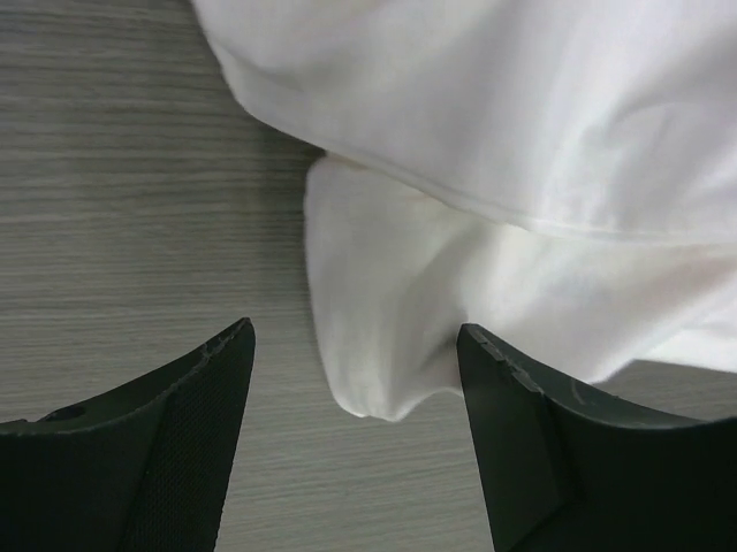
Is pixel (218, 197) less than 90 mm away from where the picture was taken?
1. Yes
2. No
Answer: 2.
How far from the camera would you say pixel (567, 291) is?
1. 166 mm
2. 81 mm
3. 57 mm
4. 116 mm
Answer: 1.
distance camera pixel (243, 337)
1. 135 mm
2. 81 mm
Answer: 1.
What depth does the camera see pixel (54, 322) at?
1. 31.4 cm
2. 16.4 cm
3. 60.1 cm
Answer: 2.
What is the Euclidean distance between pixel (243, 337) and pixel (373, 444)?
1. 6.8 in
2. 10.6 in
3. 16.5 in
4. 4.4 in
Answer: 4.
